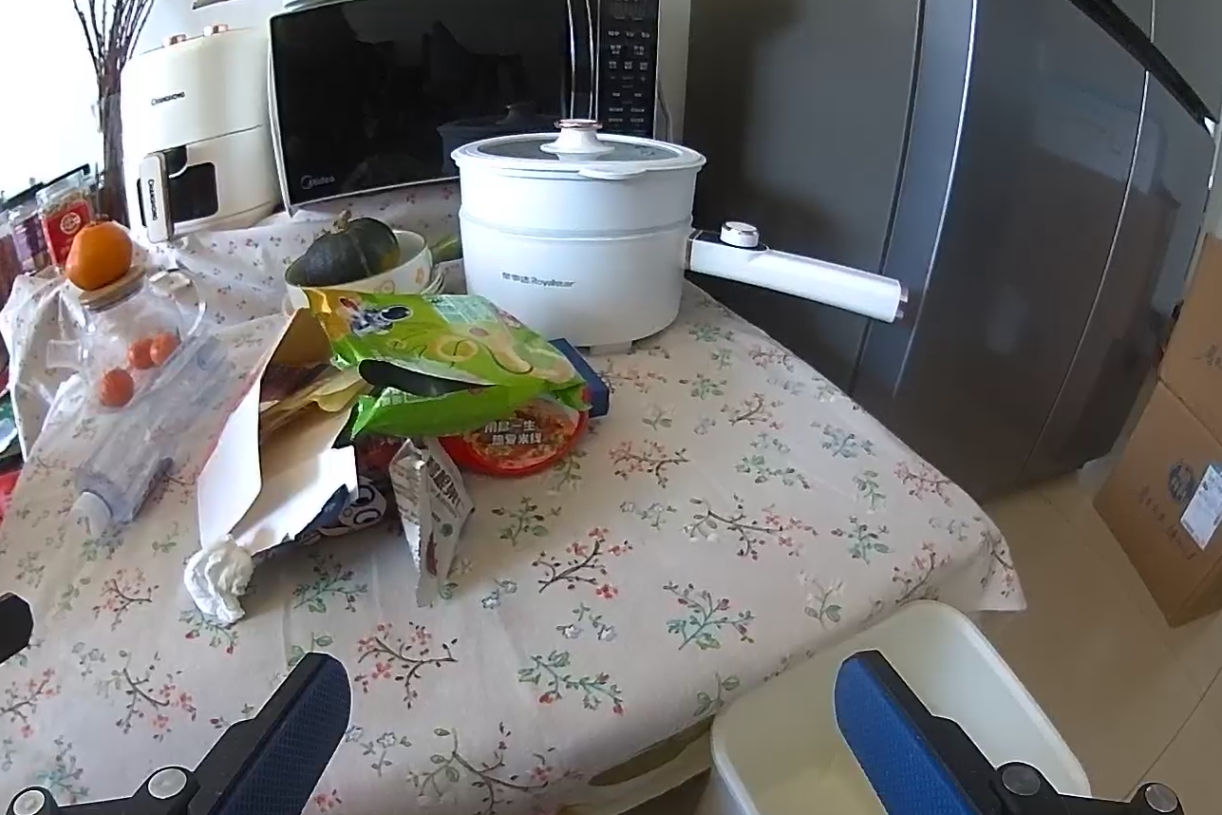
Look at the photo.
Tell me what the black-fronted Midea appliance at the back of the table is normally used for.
heating food
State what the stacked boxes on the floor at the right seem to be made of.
The stacked boxes seem to be made of cardboard.
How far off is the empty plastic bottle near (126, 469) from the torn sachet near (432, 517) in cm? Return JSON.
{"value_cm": 25.5}
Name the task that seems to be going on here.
clearing rubbish off the table
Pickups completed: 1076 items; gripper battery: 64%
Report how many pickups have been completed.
1076 items have been picked up.
